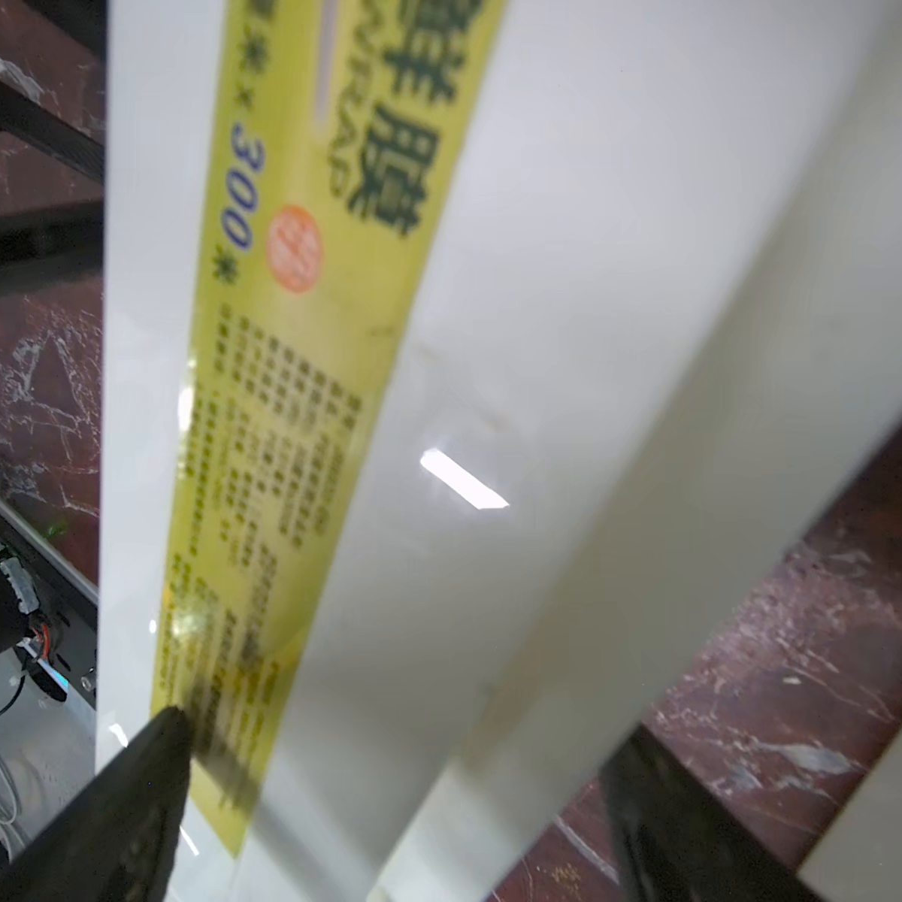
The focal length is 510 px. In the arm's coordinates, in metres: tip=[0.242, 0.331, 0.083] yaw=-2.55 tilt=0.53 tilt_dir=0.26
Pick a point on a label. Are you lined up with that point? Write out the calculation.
Label: pixel (337, 139)
Spot straight below the gripper: (507, 555)
Offset right in the image ≈ 0.005 m (measured in the arm's xy plane; from this camera angle, the point appears left of the landing spot)
Offset up in the image ≈ 0.088 m
Image right, in the arm's axes = (cos(yaw), sin(yaw)) = (cos(-2.55), sin(-2.55)) = (-0.830, -0.558)
Image up, in the arm's axes = (-sin(yaw), cos(yaw)) = (0.558, -0.830)
Move = offset right × image right + offset up × image up = 0.005 × (-0.830, -0.558) + 0.088 × (0.558, -0.830) = (0.045, -0.076) m
New position = tip + move = (0.242, 0.331) + (0.045, -0.076) = (0.287, 0.255) m
Distance to move = √(0.045² + (-0.076)²) = 0.088 m
Lined up (within 0.02 m)? 0.088 ≥ 0.02, so no
